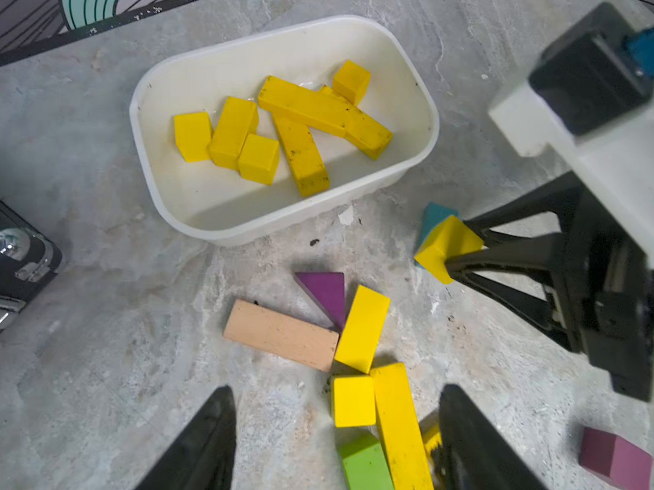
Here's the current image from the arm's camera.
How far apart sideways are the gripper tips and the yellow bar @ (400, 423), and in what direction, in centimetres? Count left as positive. -4.9
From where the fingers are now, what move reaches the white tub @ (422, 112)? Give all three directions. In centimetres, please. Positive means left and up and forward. (-7.9, 2.3, 25.1)
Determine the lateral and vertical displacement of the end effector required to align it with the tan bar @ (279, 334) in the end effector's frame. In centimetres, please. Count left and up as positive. (4.6, -11.7)
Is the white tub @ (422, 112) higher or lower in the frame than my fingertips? higher
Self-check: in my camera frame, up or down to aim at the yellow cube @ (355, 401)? down
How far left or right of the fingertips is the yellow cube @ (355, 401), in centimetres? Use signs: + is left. -1.3
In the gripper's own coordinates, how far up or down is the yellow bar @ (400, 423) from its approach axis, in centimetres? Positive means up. -16.5
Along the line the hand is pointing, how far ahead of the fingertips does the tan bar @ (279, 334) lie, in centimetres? 13.4
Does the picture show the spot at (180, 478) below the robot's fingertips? yes
